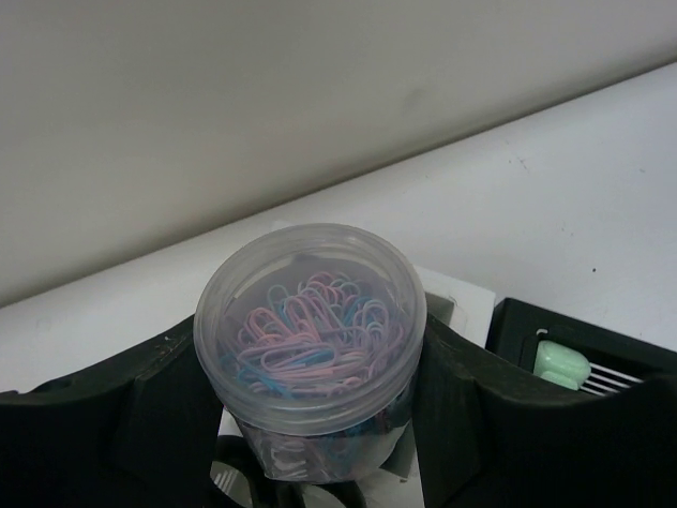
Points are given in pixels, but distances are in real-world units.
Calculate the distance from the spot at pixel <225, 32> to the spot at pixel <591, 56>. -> Around 0.318 meters
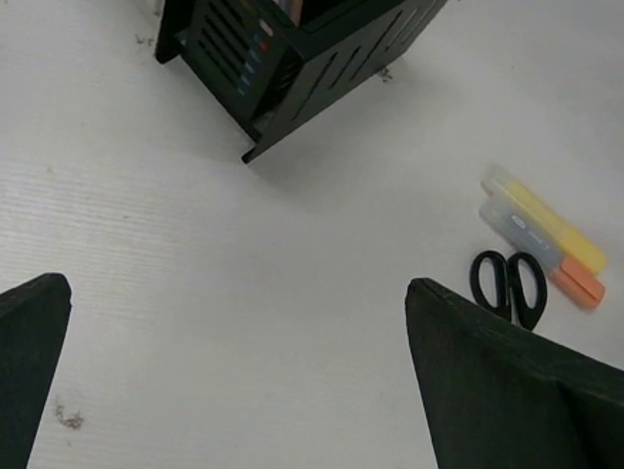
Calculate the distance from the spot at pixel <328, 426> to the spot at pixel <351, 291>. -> Around 0.093 meters
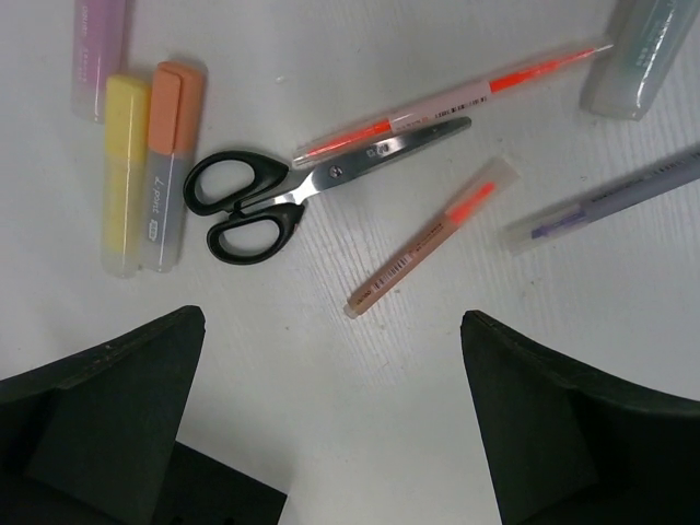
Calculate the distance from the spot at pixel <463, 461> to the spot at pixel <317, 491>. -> Around 0.112 meters
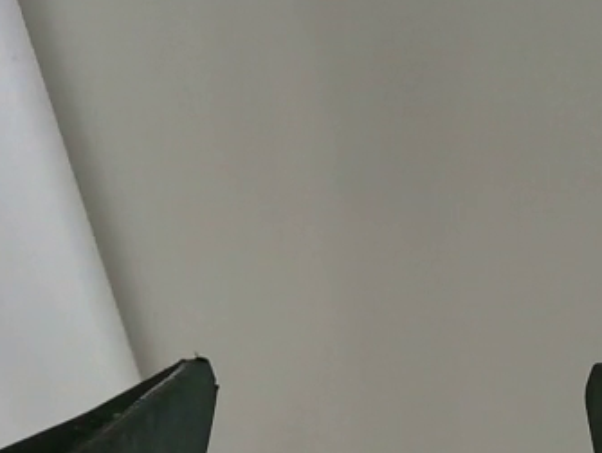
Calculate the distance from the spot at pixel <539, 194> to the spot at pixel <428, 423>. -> Around 0.224 meters
